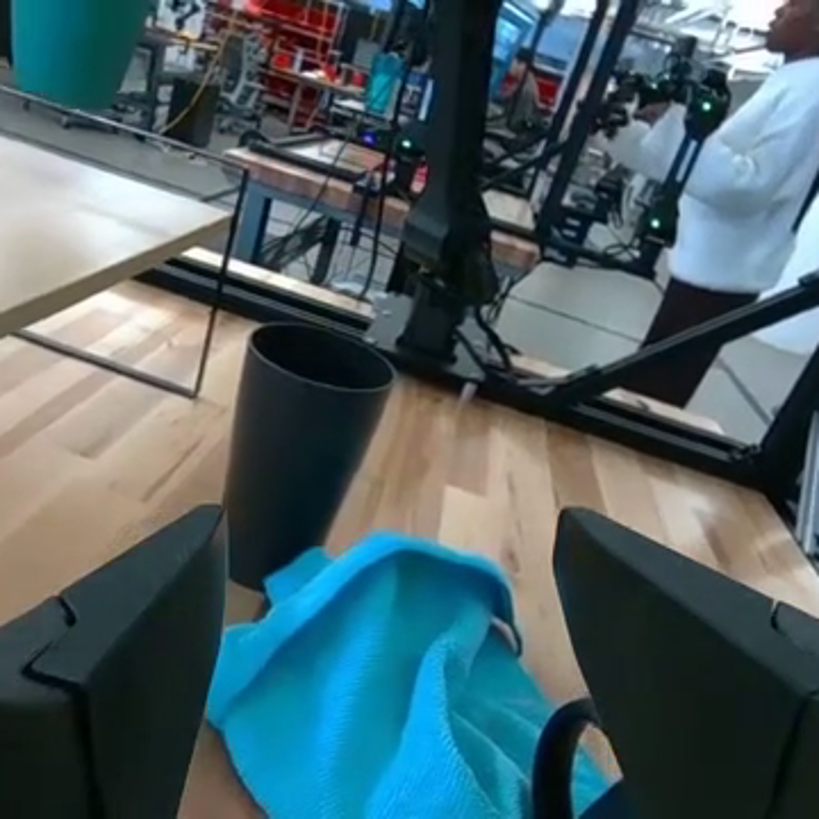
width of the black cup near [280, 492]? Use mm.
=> 64 mm
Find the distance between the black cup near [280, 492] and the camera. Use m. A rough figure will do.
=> 0.38 m
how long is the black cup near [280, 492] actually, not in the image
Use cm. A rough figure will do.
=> 15 cm
